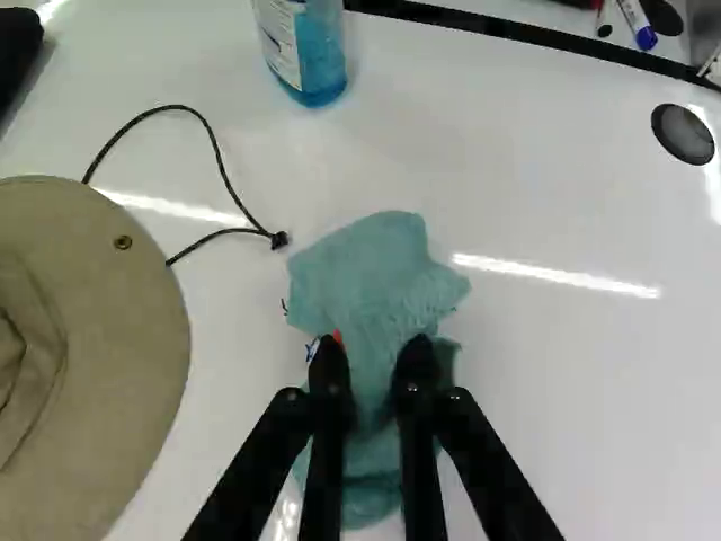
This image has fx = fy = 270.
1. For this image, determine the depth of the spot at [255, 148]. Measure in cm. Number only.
26.3
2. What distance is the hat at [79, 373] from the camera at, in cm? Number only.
18.8
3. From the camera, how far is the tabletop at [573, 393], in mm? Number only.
226
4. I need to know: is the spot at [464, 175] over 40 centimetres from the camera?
no
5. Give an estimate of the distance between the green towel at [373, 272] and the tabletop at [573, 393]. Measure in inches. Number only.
8.4
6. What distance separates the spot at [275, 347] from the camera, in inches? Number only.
8.6
